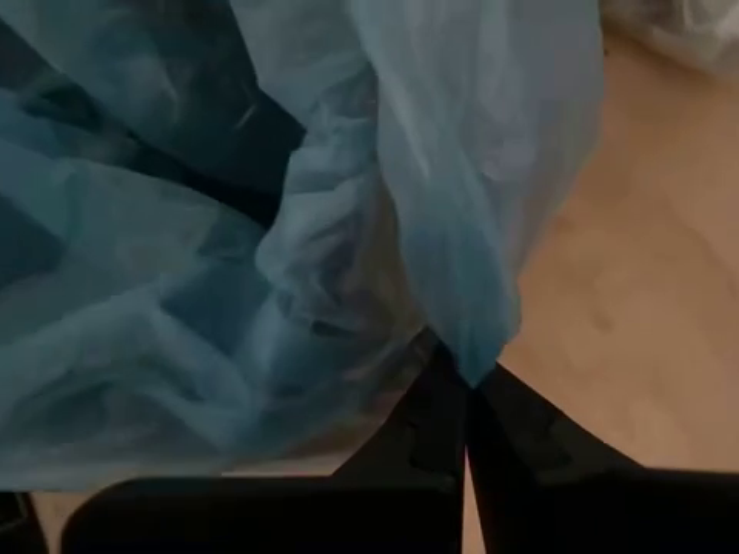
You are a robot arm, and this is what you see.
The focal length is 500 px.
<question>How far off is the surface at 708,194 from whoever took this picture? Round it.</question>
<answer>37 cm</answer>
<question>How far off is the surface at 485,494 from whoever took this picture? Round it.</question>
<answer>8 cm</answer>
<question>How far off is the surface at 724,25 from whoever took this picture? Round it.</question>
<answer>30 cm</answer>
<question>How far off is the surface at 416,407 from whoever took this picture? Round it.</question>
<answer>7 cm</answer>
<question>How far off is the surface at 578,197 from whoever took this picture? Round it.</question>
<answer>41 cm</answer>
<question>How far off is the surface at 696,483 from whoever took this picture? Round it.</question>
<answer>3 cm</answer>
